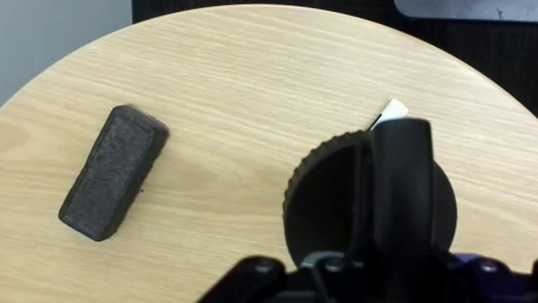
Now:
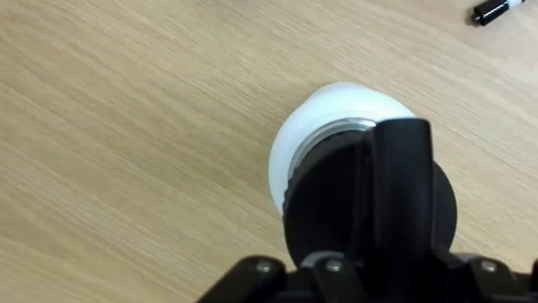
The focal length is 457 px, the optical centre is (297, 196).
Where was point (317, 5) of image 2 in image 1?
[177, 229]
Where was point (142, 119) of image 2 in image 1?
out of view
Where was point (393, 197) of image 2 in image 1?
moved
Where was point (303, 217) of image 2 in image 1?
moved
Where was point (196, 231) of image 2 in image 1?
out of view
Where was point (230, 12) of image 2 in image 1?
[108, 256]
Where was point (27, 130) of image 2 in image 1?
out of view
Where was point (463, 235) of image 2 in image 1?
out of view
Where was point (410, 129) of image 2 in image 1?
moved
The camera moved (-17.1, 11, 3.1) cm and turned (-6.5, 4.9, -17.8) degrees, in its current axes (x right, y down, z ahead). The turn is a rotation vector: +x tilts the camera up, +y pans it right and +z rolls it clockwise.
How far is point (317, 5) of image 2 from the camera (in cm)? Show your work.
Same point in image 1: (177, 229)
Lens distortion: small
Corrected for the turn = (177, 229) rotated by (6.5, -4.9, 17.8) degrees = (138, 133)
Shift in x = 138 - 317 = -179 px
Pixels from centre = 138 - 297 = -159 px
Depth = (focal length * move right - pixels from centre * move ahead) / shift = (457 * (-17.1) - (-159) * 3.1) / (-179) = (-7814.7 - (-492.9)) / (-179) = -7321.8 / (-179) = 40.9 cm
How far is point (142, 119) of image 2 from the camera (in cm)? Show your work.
Same point in image 1: out of view, so can't triangulate
Depth by eye: about 45.0 cm
